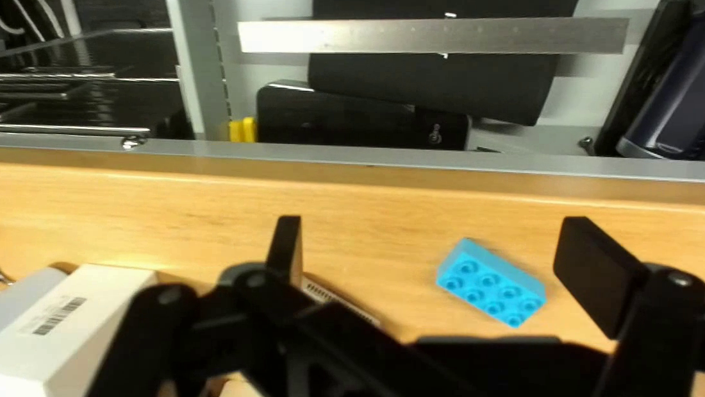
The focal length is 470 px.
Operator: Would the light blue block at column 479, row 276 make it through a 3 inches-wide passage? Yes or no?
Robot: Yes
